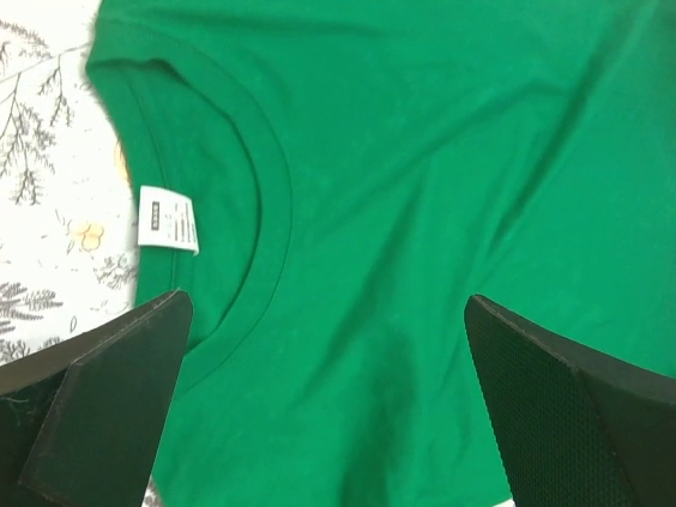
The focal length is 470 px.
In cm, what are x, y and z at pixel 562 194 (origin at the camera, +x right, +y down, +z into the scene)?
(19.2, -5.0, 40.2)

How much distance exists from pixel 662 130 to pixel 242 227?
45.0 cm

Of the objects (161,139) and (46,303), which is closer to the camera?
(46,303)

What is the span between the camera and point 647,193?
0.466m

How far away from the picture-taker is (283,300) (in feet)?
0.906

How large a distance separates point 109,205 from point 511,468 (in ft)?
0.698

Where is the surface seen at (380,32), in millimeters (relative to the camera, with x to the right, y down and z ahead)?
(28, -147, 311)

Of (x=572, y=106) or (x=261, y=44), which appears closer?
(x=261, y=44)

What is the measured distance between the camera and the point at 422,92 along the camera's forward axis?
12.96 inches

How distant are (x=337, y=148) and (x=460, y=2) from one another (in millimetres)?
160

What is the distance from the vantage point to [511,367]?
11.3 centimetres

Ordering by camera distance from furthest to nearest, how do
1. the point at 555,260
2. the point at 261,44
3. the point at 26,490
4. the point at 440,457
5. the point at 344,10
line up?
the point at 555,260, the point at 440,457, the point at 344,10, the point at 261,44, the point at 26,490

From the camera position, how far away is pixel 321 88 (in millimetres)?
291

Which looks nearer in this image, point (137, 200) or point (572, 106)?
point (137, 200)

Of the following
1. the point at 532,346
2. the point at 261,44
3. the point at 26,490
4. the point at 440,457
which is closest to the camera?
the point at 26,490

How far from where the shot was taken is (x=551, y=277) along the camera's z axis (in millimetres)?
395

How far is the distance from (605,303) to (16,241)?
0.454m

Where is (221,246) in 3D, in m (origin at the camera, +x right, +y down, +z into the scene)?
(-0.065, -0.004, 0.259)

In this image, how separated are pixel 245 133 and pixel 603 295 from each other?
1.160ft

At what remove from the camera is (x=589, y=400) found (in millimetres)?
80

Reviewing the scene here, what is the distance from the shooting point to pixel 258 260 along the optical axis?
26.9 cm

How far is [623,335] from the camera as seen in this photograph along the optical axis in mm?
445

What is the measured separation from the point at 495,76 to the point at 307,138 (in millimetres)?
175
